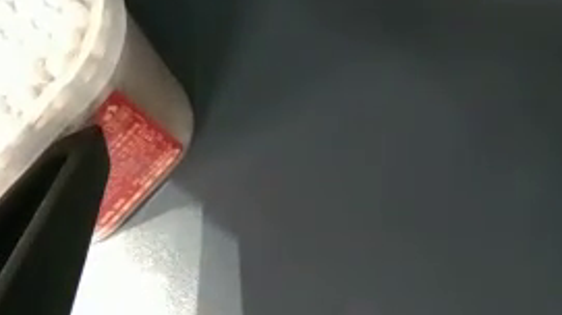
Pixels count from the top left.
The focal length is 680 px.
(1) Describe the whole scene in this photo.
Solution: A pale, translucent container with rounded corners and a red label sits at the upper left, with a black pointed gripper part in front of it. Most of the rest of the view is a plain dark grey surface, with a brightly lit patch at the lower left. The picture is somewhat blurry.
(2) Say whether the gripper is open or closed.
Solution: Can't tell; only part of it is visible
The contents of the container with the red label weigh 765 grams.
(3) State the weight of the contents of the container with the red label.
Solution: The contents weigh 765 grams.
(4) what is distance of the surface at <25, 160> to the camera
Solution: about 12.7 cm
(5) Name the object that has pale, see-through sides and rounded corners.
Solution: A plastic container
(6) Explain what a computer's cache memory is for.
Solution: Cache memory keeps frequently used data close to the processor so it can be reached quickly.
